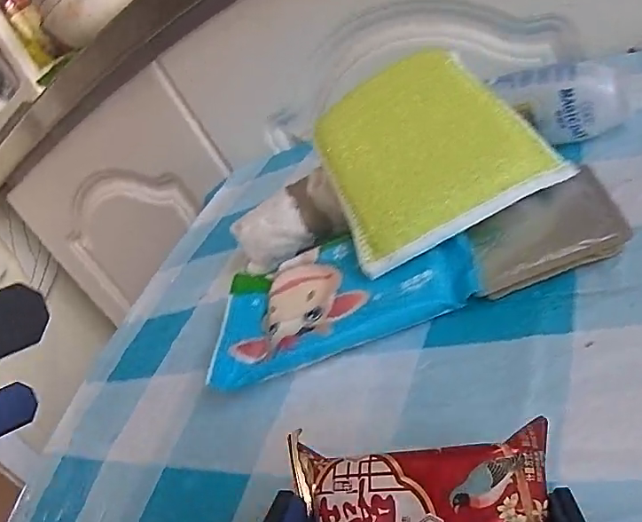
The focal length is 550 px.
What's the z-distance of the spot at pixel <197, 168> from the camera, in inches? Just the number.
22
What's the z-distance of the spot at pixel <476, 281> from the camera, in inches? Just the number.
8
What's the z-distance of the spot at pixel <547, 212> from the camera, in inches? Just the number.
8
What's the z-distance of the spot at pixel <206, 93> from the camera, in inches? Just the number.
19
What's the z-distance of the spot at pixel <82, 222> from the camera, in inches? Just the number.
27
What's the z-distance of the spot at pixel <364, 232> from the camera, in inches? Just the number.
9
